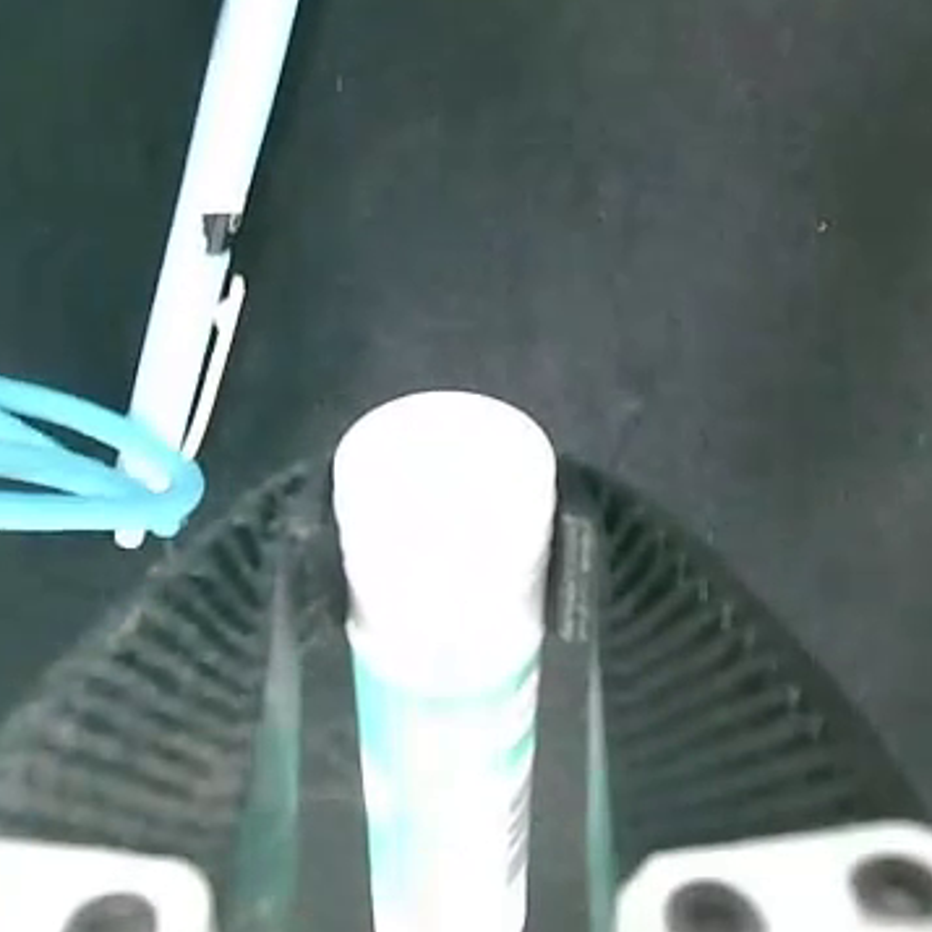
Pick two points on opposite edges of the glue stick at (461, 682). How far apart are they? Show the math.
Physical span ~ 2.1 cm
Endpoints: (353, 682), (539, 682)
Apparent span = 539 - 353 = 186 px
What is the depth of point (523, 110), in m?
0.207
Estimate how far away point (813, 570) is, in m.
0.237
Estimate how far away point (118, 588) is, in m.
0.242
